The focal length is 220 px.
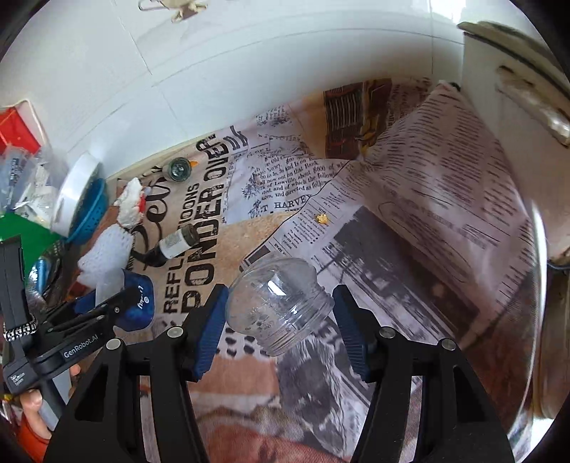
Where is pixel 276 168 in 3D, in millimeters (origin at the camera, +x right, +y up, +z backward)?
(-4, 90, -288)

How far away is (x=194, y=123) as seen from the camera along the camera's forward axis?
0.309 metres

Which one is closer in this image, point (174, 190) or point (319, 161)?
point (319, 161)

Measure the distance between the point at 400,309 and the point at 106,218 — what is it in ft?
1.631

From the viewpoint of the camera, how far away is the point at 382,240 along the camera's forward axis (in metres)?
0.197

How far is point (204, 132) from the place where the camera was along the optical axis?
0.325 metres

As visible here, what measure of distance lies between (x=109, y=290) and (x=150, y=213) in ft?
0.597

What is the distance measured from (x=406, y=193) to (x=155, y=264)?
0.295 meters

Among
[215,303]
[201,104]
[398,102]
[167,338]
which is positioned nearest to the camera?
[167,338]

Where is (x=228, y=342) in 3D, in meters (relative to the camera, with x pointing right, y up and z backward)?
(-0.047, -0.099, -0.181)

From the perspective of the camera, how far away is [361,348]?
0.216 ft

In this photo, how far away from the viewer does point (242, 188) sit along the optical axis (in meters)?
0.286

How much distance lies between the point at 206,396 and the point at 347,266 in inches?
7.16

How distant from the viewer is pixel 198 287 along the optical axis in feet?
0.726

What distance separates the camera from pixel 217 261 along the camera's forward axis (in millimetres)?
233

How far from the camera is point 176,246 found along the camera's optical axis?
0.235 meters

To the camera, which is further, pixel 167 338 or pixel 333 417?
pixel 333 417
